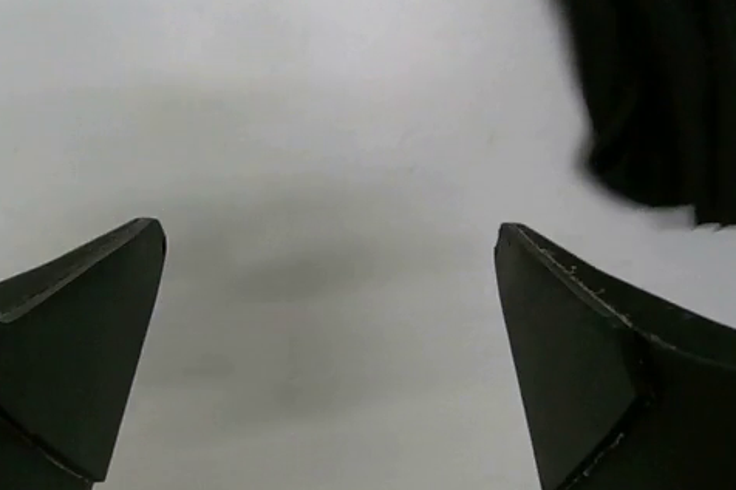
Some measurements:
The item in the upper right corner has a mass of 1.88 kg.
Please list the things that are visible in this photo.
Two dark gripper fingers and a blurry black object with folds or ridges are visible against a pale surface.
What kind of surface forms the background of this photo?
The background is a plain, smooth-looking white or light grey surface.
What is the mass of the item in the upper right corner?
1.88 kg
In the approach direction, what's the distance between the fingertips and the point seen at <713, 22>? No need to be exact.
around 13 cm
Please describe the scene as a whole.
The two dark jaws of a gripper extend in from the lower left and lower right, with nothing held between them. Behind them is a plain, pale surface with faint, soft shadows. A blurry black object, possibly fabric, enters from the upper right corner.
